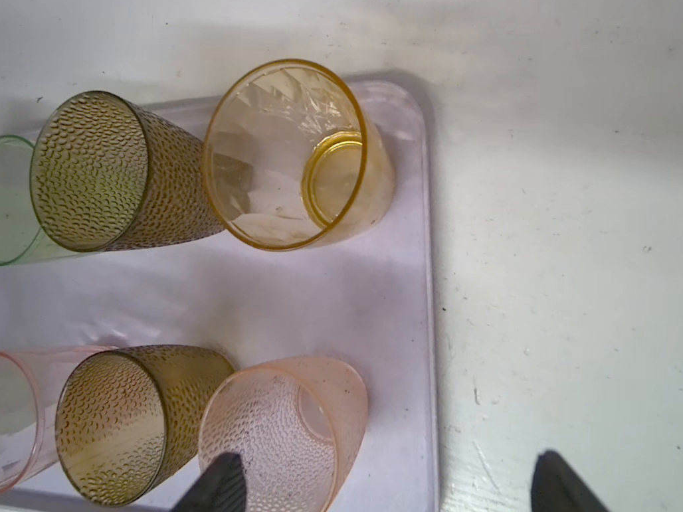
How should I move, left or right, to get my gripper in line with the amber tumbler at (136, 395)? Left.
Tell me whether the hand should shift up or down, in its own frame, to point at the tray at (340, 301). Down.
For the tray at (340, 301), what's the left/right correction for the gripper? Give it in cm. Left by 2.8 cm.
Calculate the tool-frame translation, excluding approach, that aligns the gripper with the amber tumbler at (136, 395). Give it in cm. Left by 12.8 cm, down by 9.2 cm.
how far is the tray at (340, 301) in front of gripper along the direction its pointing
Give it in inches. About 6.7 in.
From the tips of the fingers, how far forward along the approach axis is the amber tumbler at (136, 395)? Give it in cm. About 10.7 cm.
